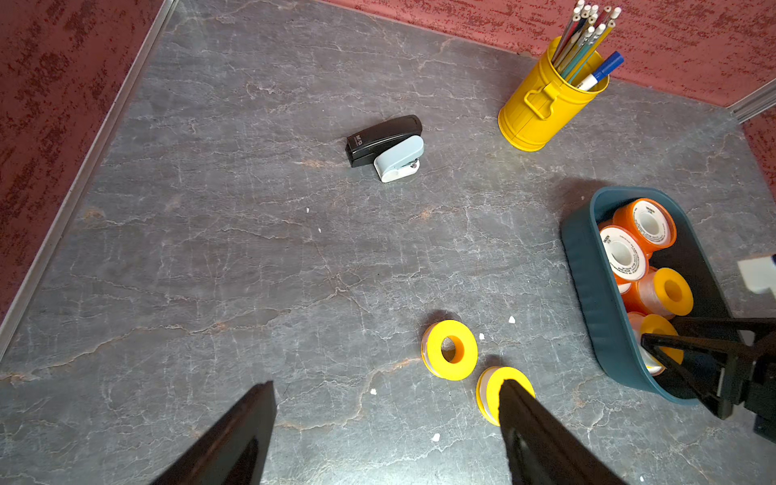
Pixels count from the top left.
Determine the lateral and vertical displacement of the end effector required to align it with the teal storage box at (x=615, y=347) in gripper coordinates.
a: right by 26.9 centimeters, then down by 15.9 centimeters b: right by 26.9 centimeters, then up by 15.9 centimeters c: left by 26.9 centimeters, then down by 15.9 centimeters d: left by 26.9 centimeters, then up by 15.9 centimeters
a: right by 26.9 centimeters, then down by 15.9 centimeters
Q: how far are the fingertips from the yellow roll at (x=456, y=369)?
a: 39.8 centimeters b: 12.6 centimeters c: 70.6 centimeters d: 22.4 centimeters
d: 22.4 centimeters
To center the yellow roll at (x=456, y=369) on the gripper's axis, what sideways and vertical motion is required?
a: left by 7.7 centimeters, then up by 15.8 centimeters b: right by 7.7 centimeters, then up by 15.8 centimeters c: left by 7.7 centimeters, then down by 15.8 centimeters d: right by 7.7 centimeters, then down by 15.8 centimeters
d: right by 7.7 centimeters, then down by 15.8 centimeters
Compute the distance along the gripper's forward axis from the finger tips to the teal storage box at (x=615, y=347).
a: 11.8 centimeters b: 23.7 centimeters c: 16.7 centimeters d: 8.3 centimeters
c: 16.7 centimeters
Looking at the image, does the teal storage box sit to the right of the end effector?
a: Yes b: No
a: Yes
